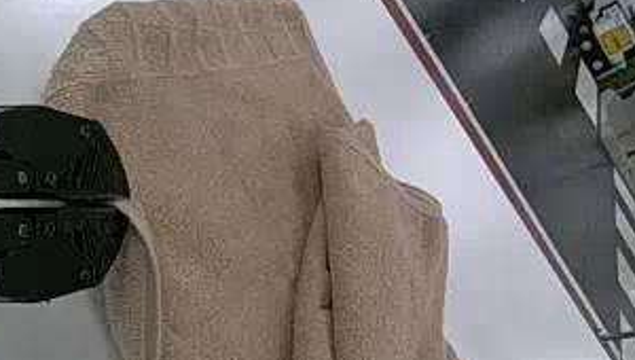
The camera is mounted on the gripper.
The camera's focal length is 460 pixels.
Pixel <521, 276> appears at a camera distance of 577 millimeters.
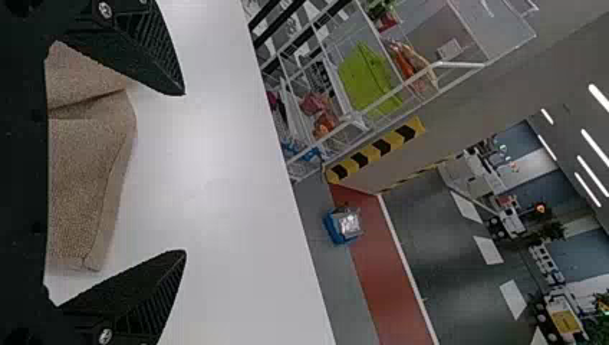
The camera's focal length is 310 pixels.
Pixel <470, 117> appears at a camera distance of 2115 millimeters.
